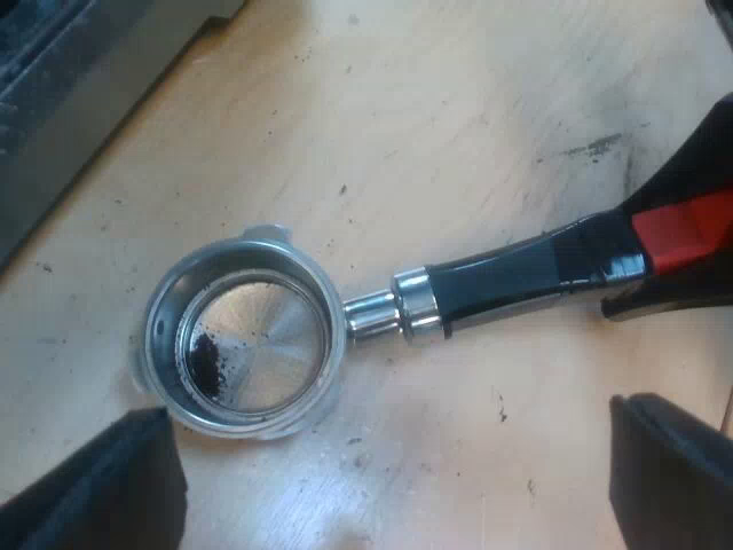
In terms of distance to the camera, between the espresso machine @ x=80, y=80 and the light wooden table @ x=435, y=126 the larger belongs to the light wooden table.
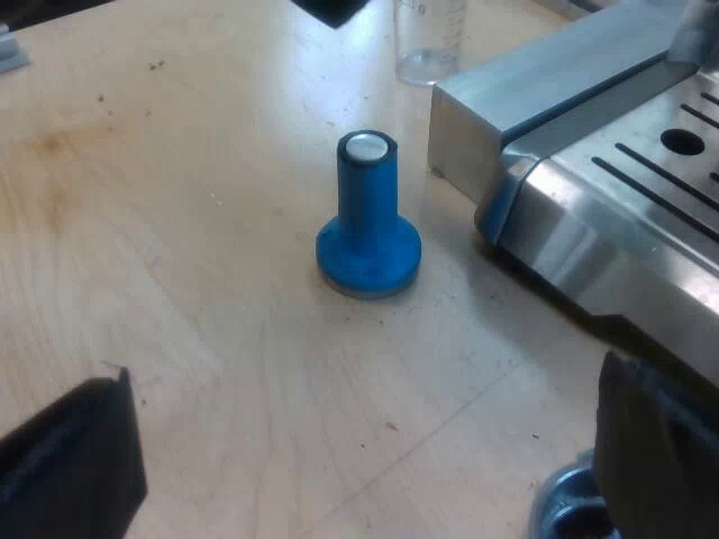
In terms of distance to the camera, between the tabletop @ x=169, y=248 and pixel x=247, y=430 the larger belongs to the tabletop @ x=169, y=248.
